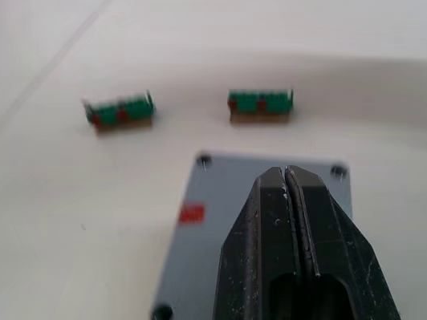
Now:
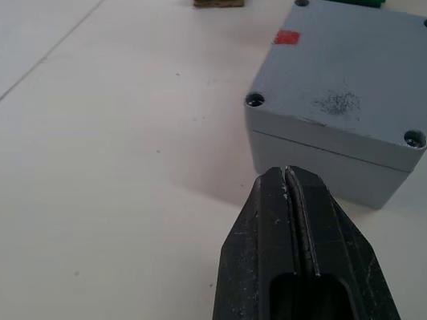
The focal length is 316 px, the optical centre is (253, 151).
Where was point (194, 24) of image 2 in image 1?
[98, 156]
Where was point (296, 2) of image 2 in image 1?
[198, 159]
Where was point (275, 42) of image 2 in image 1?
[180, 220]
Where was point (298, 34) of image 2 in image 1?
[202, 208]
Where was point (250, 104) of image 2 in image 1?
[156, 318]
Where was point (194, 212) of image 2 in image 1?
out of view
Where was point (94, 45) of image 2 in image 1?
out of view
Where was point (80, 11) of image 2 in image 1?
out of view
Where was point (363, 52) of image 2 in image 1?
hidden
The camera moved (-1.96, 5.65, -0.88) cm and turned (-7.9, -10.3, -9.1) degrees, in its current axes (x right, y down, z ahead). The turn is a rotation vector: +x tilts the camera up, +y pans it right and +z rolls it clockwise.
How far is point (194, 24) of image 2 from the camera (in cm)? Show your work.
Match in image 1: (98, 156)
Lens distortion: small
Without the rotation = (98, 156) rotated by (7.9, 10.3, 9.1) degrees = (166, 94)
Shift in y = 94 - 24 = 70 px
Pixels from centre = 94 - 151 = -57 px
Depth = (focal length * move down - pixels from centre * move ahead) / shift = (316 * 5.65 - (-57) * (-0.88)) / 70 = (1785.4 - 50.16) / 70 = 1735.24 / 70 = 24.8 cm
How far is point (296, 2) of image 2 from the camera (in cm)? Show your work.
Match in image 1: (198, 159)
Lens distortion: small
Without the rotation = (198, 159) rotated by (7.9, 10.3, 9.1) degrees = (258, 111)
Shift in y = 111 - 2 = 109 px
Pixels from centre = 111 - 151 = -40 px
Depth = (focal length * move down - pixels from centre * move ahead) / shift = (316 * 5.65 - (-40) * (-0.88)) / 109 = (1785.4 - 35.2) / 109 = 1750.2 / 109 = 16.1 cm
